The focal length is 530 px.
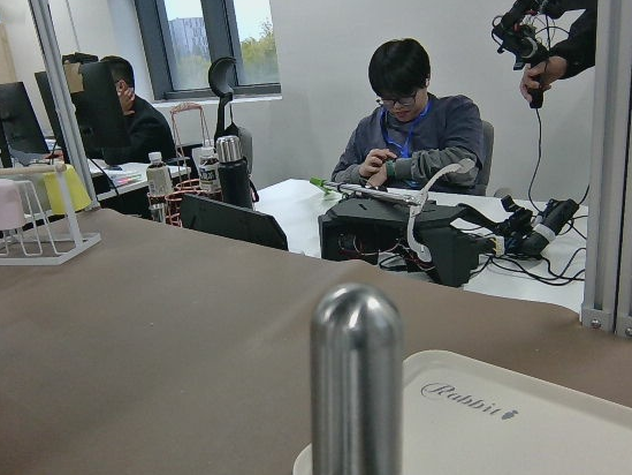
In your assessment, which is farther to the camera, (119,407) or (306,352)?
(306,352)

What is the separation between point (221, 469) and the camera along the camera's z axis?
1.472 ft

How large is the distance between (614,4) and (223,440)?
0.519 m

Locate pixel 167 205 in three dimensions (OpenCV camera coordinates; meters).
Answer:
(-0.360, -0.077, 1.286)

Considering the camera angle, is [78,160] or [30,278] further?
[78,160]

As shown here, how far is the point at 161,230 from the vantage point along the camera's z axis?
1.110m

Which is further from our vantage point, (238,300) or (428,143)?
(428,143)

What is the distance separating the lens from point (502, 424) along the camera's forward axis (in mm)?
457

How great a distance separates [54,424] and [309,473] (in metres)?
0.278

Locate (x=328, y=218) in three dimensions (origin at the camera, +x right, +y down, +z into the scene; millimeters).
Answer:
(24, -36, 1012)

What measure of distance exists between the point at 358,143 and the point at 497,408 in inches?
62.52

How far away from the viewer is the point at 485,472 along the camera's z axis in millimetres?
411

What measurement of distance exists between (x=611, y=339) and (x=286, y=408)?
0.338m

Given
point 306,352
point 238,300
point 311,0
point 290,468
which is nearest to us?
point 290,468

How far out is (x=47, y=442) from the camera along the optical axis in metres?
0.508

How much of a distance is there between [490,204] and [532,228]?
320 mm

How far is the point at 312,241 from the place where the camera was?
1246 mm

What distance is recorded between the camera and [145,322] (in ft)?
2.362

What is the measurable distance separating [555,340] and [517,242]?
478 mm

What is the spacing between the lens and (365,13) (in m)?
2.706

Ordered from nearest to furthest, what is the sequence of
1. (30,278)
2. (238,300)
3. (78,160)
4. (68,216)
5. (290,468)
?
(290,468) → (238,300) → (30,278) → (68,216) → (78,160)

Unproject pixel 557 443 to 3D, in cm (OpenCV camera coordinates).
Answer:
(19.3, 16.4, 42.9)

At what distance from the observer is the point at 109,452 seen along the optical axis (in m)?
0.485
